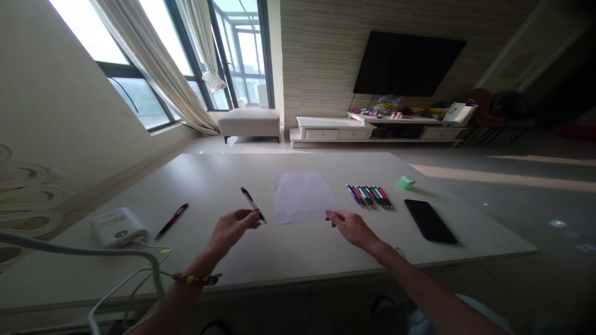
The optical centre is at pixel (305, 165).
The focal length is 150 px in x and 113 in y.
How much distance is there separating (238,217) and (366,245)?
28.1cm

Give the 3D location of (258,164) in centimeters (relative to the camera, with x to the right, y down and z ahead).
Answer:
(-63.0, -0.9, 197.2)

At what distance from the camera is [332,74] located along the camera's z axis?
5.406 feet

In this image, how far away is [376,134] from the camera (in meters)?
1.948

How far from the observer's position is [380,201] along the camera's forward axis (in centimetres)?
51.0

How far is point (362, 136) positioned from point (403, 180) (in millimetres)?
1348

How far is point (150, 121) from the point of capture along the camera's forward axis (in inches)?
55.43

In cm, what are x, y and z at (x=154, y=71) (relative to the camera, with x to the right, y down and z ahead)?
(-129.3, -105.9, 126.1)

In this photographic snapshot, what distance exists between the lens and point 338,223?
320mm

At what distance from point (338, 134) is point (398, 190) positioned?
4.253 feet

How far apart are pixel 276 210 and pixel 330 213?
200 mm

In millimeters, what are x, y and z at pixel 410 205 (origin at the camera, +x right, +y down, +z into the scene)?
(356, 182, 498)

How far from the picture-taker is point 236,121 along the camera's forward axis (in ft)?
5.062

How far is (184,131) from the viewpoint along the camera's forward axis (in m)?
1.796

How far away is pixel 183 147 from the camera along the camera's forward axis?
185.5cm

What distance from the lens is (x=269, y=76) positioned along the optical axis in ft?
7.146
